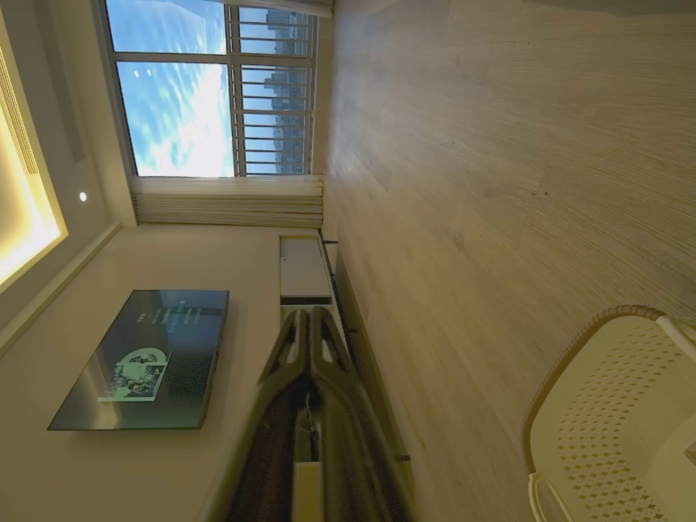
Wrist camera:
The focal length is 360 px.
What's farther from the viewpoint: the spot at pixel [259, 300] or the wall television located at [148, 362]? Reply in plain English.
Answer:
Of the spot at pixel [259, 300] and the wall television located at [148, 362], the one with the larger depth is the spot at pixel [259, 300].
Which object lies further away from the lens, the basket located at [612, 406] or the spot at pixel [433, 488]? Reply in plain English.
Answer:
Depth comparison of the basket located at [612, 406] and the spot at pixel [433, 488]: the farther is the spot at pixel [433, 488].
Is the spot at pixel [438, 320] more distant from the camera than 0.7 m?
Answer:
Yep
